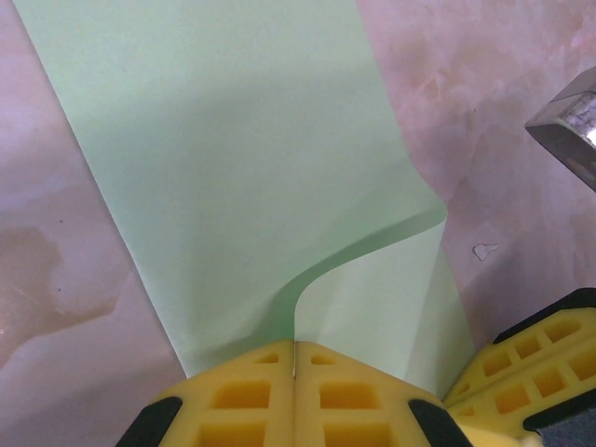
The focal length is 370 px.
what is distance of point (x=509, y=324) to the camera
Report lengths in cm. 15.4 centimeters
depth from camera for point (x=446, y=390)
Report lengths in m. 0.132 meters
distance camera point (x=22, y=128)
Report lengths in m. 0.077 meters
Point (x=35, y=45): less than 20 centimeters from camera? Yep
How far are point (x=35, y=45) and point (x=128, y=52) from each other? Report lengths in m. 0.019 meters
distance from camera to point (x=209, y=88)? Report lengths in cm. 9.8 centimeters
